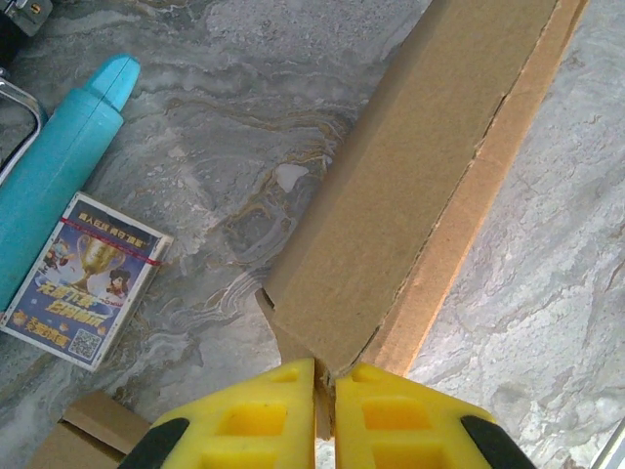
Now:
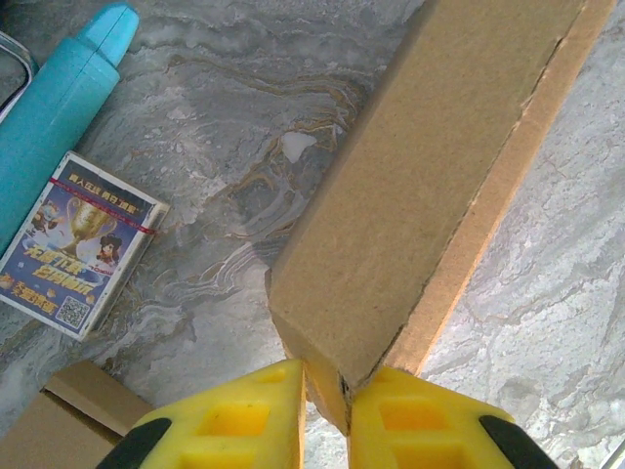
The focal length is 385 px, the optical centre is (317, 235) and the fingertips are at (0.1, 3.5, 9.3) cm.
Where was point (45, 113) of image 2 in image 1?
[55, 158]
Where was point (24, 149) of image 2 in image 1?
[36, 192]
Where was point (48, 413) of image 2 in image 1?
[66, 443]
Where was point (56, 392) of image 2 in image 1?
[73, 422]
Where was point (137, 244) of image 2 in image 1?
[145, 276]
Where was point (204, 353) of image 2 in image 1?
[211, 377]
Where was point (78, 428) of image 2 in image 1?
[96, 456]
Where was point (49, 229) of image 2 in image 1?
[60, 265]
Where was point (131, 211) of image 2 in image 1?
[138, 245]
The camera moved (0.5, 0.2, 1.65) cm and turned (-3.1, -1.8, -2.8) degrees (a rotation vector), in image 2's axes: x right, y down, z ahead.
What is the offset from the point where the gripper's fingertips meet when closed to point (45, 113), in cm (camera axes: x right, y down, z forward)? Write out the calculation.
In image 1: (55, 158)
Lens distortion: small
Corrected for the turn = (55, 158) rotated by (3.1, 1.8, 2.8) degrees = (74, 126)
Parallax in x = 74 - 45 = 29 px
Pixels from centre = 74 - 317 = -243 px
Depth = (focal length * move right - pixels from centre * move ahead) / parallax = (385 * 0.5 - (-243) * 1.65) / 29 = (192.5 - (-400.95)) / 29 = 593.45 / 29 = 20.5 cm
Right of the camera: about -14.7 cm
Down from the camera: about -6.5 cm
From the fingertips = (right, down, depth) - fingertips = (-14.7, -6.5, 20.5) - (0.1, 3.5, 9.3) = (-14.8, -10.0, 11.2) cm
If I closed now, would that point be between the fingertips? no
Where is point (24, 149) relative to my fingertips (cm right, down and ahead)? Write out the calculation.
In image 1: (36, 192)
Lens distortion: small
Corrected for the turn = (36, 192) rotated by (3.1, 1.8, 2.8) degrees = (55, 159)
Parallax in x = 55 - 24 = 31 px
Pixels from centre = 55 - 317 = -262 px
Depth = (focal length * move right - pixels from centre * move ahead) / parallax = (385 * 0.5 - (-262) * 1.65) / 31 = (192.5 - (-432.3)) / 31 = 624.8 / 31 = 20.2 cm
Right of the camera: about -15.6 cm
Down from the camera: about -4.5 cm
From the fingertips = (right, down, depth) - fingertips = (-15.6, -4.5, 20.2) - (0.1, 3.5, 9.3) = (-15.7, -8.0, 10.9) cm
If I closed now, would that point be between the fingertips? no
